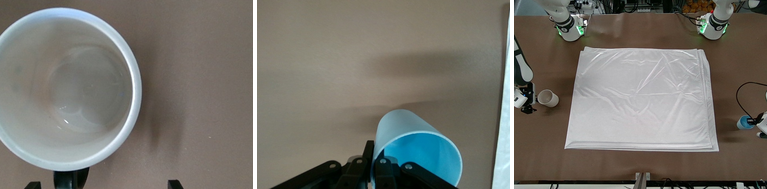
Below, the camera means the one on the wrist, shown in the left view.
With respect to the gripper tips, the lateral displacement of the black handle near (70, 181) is 2.1 centimeters left.
